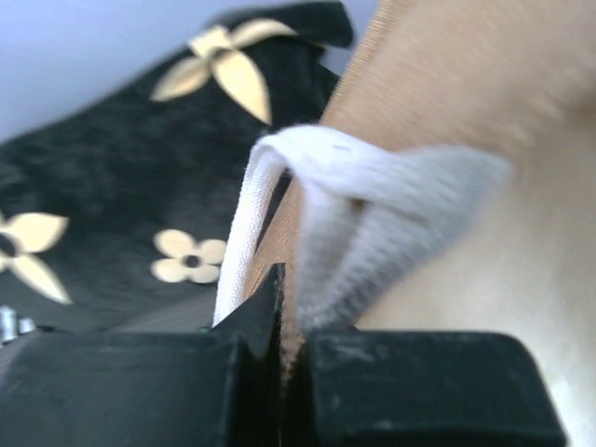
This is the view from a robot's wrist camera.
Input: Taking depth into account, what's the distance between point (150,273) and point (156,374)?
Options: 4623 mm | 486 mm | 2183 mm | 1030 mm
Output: 486 mm
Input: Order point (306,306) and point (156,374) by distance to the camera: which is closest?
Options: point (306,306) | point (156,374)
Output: point (156,374)
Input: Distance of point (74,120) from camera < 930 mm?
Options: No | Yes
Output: Yes
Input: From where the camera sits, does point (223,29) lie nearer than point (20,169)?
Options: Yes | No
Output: Yes
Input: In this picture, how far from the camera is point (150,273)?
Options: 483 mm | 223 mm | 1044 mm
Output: 483 mm
